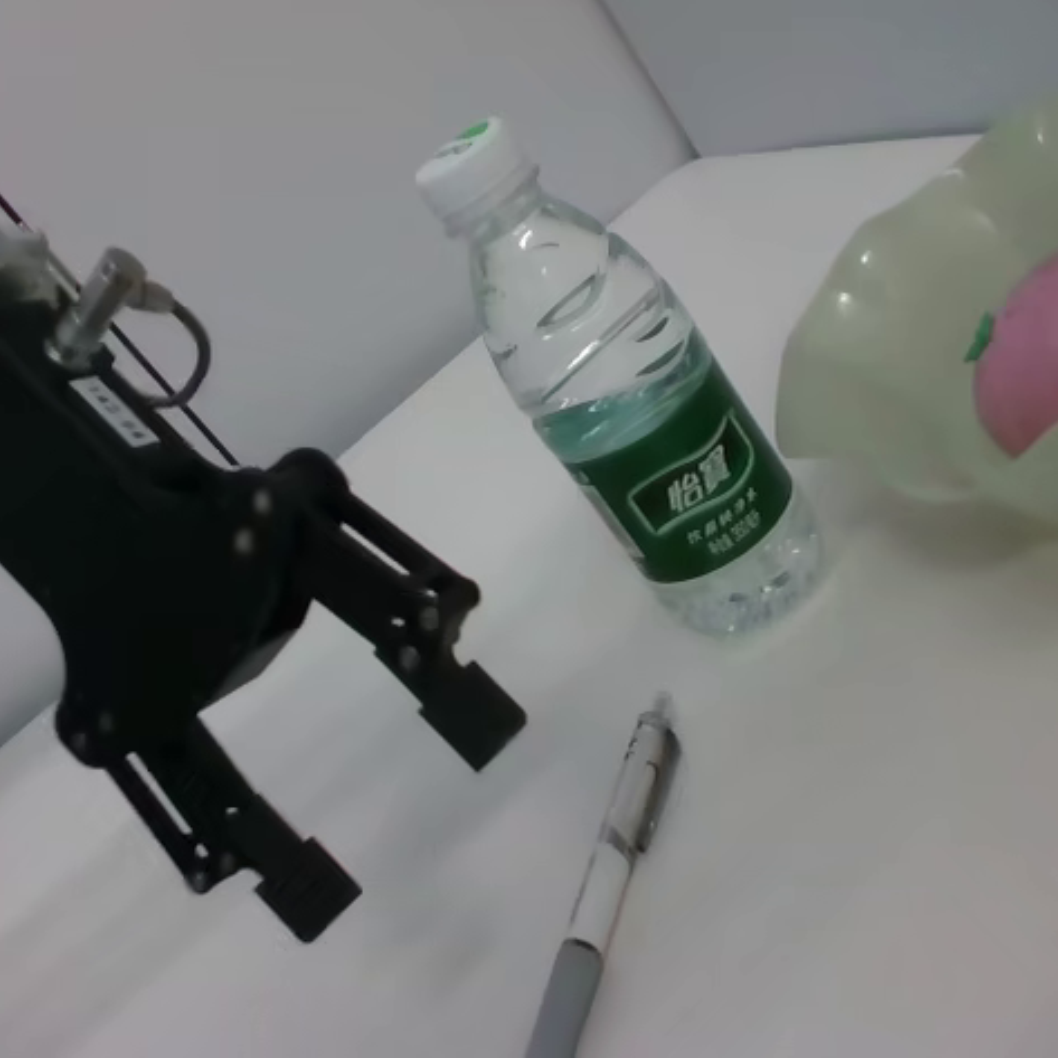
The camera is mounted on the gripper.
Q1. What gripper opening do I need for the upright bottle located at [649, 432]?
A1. 5.8 cm

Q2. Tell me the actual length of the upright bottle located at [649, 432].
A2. 17.9 cm

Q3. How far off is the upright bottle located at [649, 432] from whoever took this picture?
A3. 40.4 cm

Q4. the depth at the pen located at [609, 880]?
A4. 38.3 cm

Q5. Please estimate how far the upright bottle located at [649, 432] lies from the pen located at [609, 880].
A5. 13.0 cm

